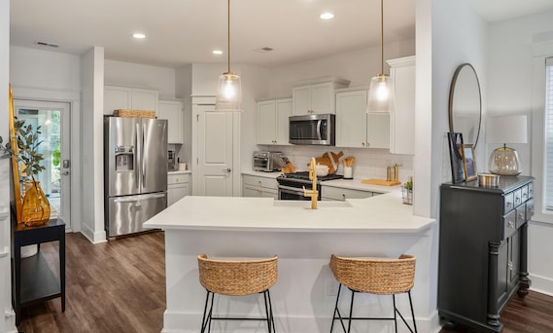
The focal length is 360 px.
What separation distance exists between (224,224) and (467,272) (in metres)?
1.82

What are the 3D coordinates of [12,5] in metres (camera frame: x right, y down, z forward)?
(-2.50, -1.52, 3.36)

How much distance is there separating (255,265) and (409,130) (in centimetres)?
193

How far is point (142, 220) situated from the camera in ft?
17.5

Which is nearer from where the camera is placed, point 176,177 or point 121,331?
point 121,331

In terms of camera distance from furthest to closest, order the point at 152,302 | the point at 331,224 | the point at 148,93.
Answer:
the point at 148,93 > the point at 152,302 > the point at 331,224

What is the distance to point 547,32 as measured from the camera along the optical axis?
11.4ft

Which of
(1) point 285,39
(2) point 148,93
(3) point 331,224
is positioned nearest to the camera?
(3) point 331,224

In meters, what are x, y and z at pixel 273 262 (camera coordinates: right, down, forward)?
(-0.02, 0.60, 2.28)

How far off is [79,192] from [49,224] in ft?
9.10

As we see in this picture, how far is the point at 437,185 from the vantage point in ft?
9.04

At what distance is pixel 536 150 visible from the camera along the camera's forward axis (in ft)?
11.7

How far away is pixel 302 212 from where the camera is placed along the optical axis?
276 cm

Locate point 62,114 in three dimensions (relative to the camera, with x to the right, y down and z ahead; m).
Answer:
(-3.17, -0.77, 5.27)

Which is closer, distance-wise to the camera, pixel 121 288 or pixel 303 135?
pixel 121 288

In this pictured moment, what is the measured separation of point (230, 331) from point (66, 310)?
58.7 inches

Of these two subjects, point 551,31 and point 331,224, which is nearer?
point 331,224

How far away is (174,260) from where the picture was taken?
2.61 metres

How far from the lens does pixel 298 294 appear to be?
8.59 feet

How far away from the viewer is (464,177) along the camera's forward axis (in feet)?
9.80

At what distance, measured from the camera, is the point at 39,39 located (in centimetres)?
448

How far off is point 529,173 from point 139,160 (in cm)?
475

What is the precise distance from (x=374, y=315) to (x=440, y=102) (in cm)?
165
